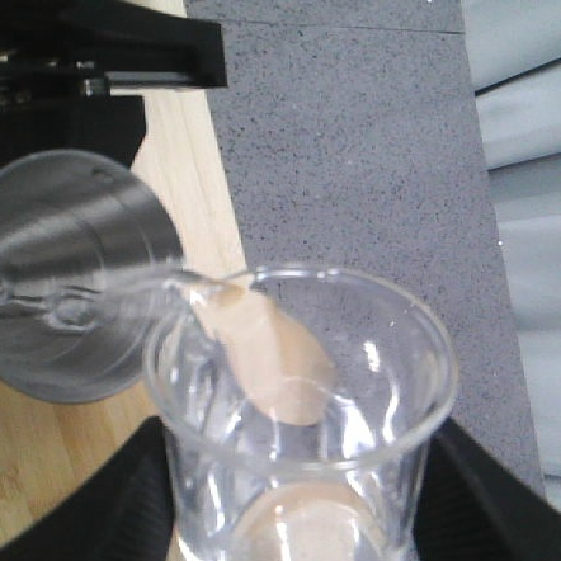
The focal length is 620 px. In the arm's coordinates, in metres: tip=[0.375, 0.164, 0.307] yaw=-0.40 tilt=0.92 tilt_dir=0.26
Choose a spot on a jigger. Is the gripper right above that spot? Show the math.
Jigger: pixel (61, 227)
Where the gripper would land: (305, 460)
Gap right in the image ≈ -0.032 m
Gap up in the image ≈ 0.047 m
Image right, in the arm's axes = (cos(yaw), sin(yaw)) = (cos(-0.40), sin(-0.40)) = (0.921, -0.389)
Image up, in the arm's axes = (-sin(yaw), cos(yaw)) = (0.389, 0.921)
Move = gap right × image right + gap up × image up = -0.032 × (0.921, -0.389) + 0.047 × (0.389, 0.921) = (-0.011, 0.056) m
Goal = tip + move = (0.375, 0.164) + (-0.011, 0.056) = (0.364, 0.220) m
Length of the move = √((-0.011)² + 0.056²) = 0.057 m
Lined up (within 0.02 m)? 0.057 ≥ 0.02, so no
